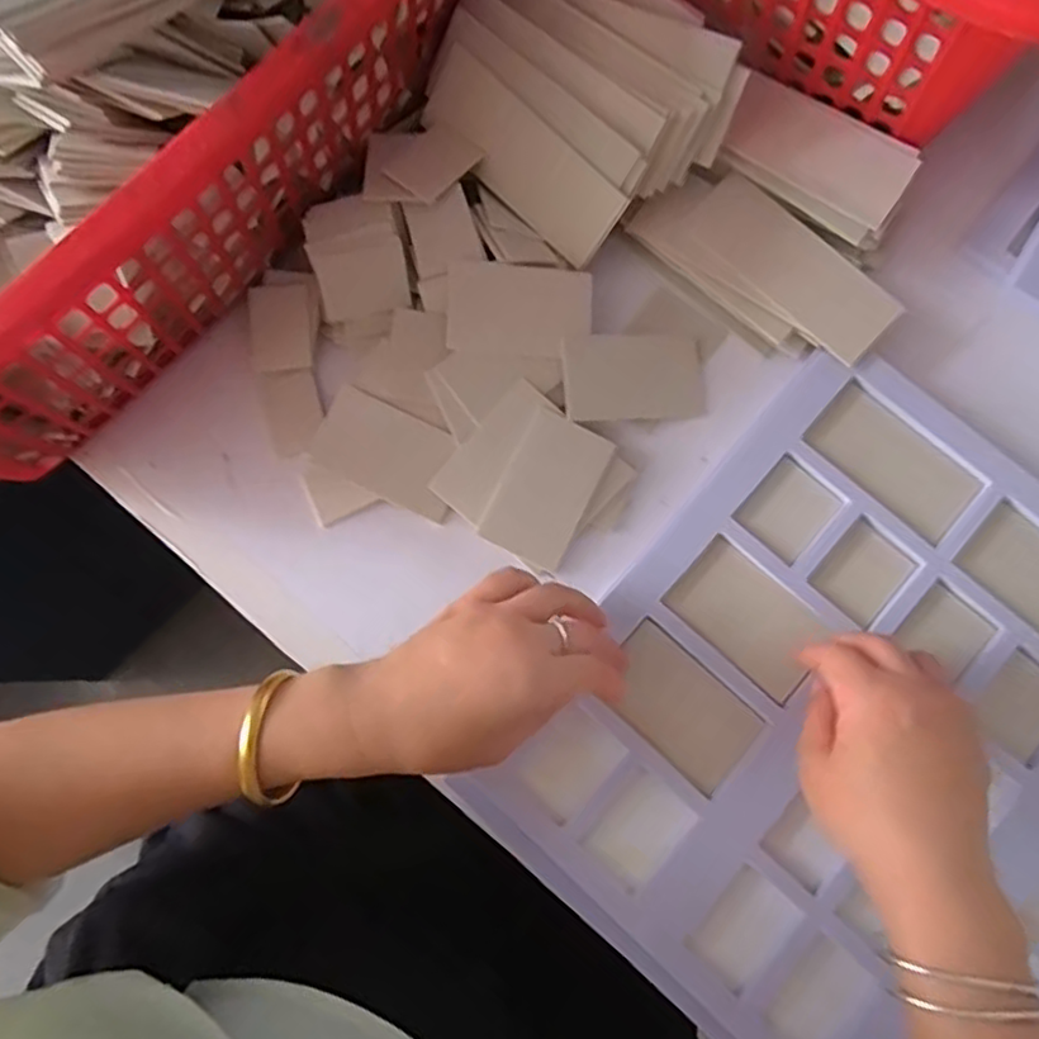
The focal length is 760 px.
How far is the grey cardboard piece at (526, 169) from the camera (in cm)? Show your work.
Endpoints: (434, 79), (606, 238)
Actual size ≈ 14.3 cm
Apparent size = √((606 - 434)² + (238 - 79)²) = 234 px
Distance = focal length · actual size / apparent size = 760 · 14.3 / 234 = 46.4 cm
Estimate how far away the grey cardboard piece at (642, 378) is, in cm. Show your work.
Endpoints: (562, 379), (702, 376)
Actual size ≈ 8.8 cm
Apparent size = √((702 - 562)² + (379 - 376)²) = 140 px
Distance = focal length · actual size / apparent size = 760 · 8.8 / 140 = 47.8 cm
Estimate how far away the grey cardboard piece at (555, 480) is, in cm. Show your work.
Endpoints: (578, 425), (511, 554)
Actual size ≈ 8.8 cm
Apparent size = √((578 - 511)² + (554 - 425)²) = 145 px
Distance = focal length · actual size / apparent size = 760 · 8.8 / 145 = 46.1 cm
